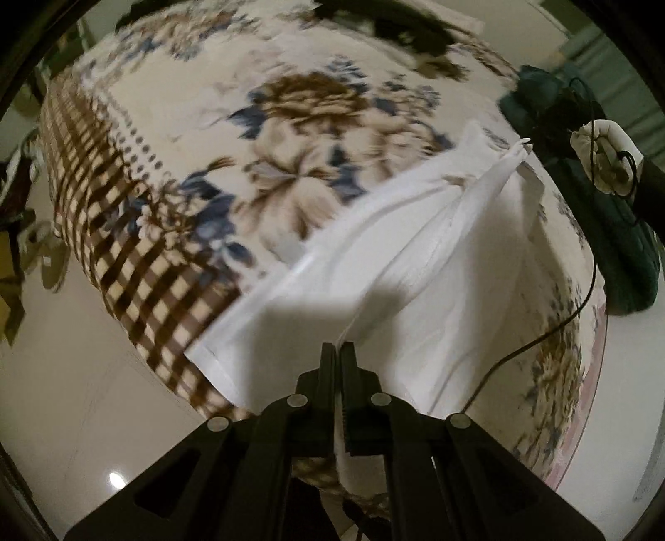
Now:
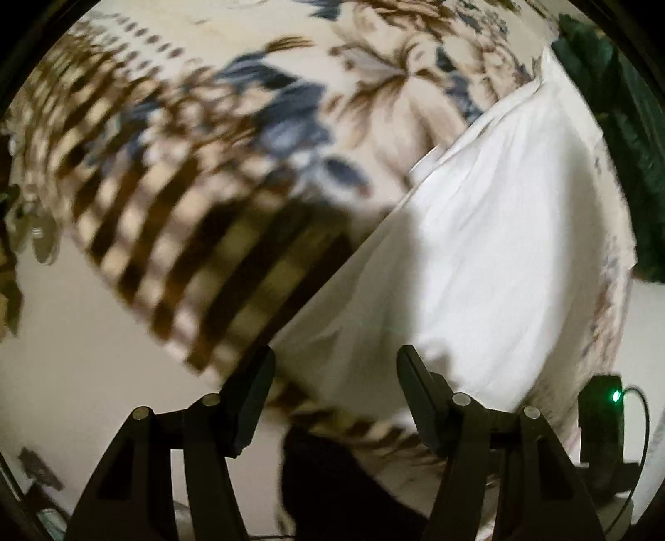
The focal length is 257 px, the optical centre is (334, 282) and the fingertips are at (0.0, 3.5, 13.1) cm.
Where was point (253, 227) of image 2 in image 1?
[187, 281]
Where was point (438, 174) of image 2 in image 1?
[302, 249]
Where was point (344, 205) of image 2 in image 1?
[236, 270]
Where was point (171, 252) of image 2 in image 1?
[146, 290]
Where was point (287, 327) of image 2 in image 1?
[200, 341]
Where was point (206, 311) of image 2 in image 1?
[160, 327]
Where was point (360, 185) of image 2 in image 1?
[247, 258]
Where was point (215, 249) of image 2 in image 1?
[168, 290]
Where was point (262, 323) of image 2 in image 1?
[186, 338]
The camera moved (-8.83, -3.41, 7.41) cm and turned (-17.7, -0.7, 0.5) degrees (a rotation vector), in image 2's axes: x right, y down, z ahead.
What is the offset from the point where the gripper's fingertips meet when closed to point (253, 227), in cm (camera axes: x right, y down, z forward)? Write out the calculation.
Same point in image 1: (187, 281)
Lens distortion: too large to triangulate
Estimated depth ≈ 11.7 cm
Right of the camera ≈ -3.9 cm
Down from the camera ≈ -2.6 cm
From the fingertips = (right, down, depth) − fingertips = (-3.9, -2.6, 11.7) − (0.0, 3.5, 13.1) = (-3.9, -6.1, -1.4) cm
Between the fingers? no
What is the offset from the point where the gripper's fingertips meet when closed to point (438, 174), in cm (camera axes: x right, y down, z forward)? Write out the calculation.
Same point in image 1: (302, 249)
Lens distortion: too large to triangulate
Estimated depth ≈ 13.7 cm
Right of the camera ≈ 6.3 cm
Down from the camera ≈ -6.5 cm
From the fingertips = (right, down, depth) − fingertips = (6.3, -6.5, 13.7) − (0.0, 3.5, 13.1) = (6.3, -10.0, 0.6) cm
Between the fingers? no
